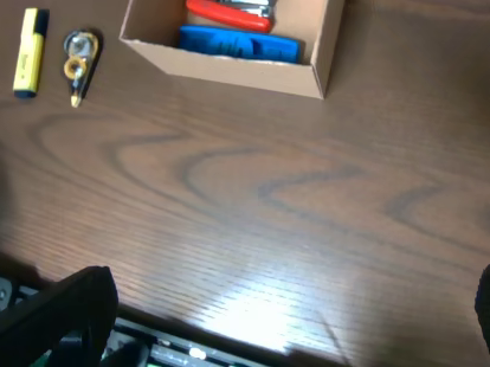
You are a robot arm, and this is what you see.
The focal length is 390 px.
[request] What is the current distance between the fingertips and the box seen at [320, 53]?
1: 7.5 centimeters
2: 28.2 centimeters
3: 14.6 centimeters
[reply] 2
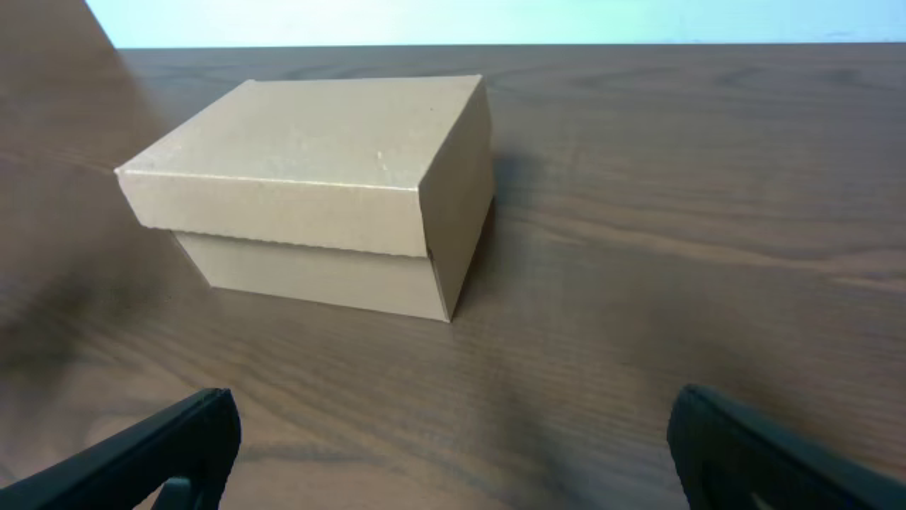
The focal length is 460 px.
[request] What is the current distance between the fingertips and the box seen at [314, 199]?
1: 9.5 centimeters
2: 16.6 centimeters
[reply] 2
